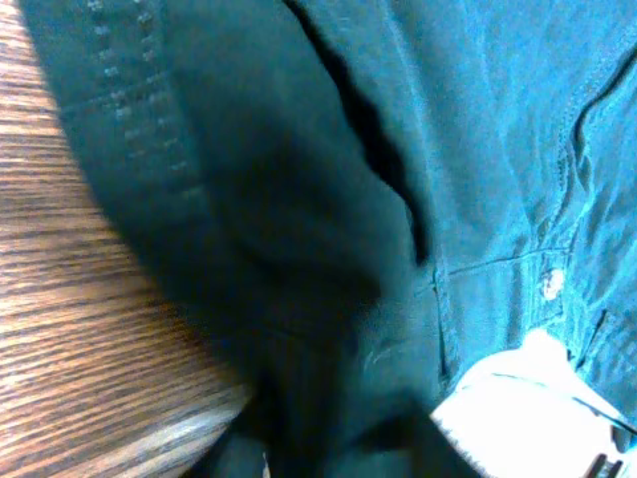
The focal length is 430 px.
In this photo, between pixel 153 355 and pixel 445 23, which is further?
pixel 445 23

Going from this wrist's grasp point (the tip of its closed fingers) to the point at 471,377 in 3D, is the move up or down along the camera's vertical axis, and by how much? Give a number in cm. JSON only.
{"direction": "down", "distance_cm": 3.0}

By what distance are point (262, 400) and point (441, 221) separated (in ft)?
0.301

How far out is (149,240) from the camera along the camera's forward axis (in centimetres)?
8.8

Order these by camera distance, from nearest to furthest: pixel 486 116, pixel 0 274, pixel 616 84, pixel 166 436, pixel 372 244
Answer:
pixel 0 274 < pixel 166 436 < pixel 372 244 < pixel 486 116 < pixel 616 84

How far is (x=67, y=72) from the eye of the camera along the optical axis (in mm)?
76

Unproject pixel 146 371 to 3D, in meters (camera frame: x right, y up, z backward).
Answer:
(-0.036, -0.027, -0.091)

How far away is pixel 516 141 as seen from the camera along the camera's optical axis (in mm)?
174

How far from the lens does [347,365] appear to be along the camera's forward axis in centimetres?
10.7

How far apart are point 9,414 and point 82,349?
0.015 m

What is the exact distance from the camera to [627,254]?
255 millimetres

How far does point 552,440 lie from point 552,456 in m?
0.014

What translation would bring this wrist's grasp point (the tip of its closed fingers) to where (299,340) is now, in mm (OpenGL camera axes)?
(-8, 9, -11)

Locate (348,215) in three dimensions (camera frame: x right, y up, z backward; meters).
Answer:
(0.008, 0.006, -0.113)

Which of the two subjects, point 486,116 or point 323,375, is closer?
point 323,375

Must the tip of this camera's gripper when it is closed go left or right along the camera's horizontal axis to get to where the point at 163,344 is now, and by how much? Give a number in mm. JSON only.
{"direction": "left", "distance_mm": 36}

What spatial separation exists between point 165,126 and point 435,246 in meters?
0.094

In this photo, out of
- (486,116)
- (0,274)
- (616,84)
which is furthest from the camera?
(616,84)

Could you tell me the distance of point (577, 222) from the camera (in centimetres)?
21.8

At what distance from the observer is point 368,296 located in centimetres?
11.5

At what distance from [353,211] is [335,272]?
0.017 m

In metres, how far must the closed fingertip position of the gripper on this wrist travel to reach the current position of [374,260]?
0.038

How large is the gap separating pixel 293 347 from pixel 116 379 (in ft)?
0.127

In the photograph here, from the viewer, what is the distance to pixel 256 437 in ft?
0.214

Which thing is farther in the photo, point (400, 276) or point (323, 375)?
point (400, 276)

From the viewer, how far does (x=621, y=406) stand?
1.106 feet

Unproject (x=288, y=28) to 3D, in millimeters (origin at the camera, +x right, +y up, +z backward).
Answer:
(-7, 49, -100)
